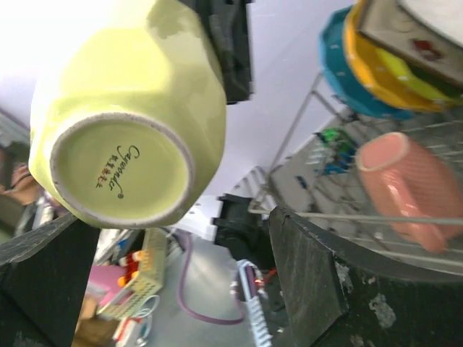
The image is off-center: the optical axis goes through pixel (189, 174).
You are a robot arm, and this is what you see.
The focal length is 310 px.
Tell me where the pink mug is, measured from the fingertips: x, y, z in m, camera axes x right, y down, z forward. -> (0.215, -0.008, 0.149)
